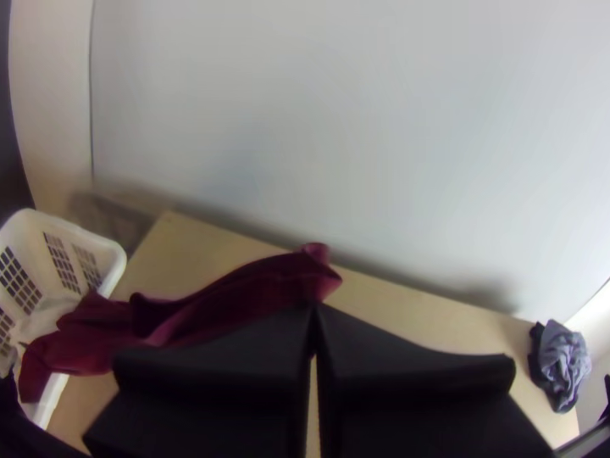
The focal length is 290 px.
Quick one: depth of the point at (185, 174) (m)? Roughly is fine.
0.68 m.
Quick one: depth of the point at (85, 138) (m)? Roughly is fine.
0.65 m.
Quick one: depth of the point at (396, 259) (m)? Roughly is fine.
0.75 m.
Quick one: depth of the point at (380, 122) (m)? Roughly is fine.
0.53 m.
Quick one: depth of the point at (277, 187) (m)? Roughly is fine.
0.67 m.
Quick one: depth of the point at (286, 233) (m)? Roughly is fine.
0.75 m.
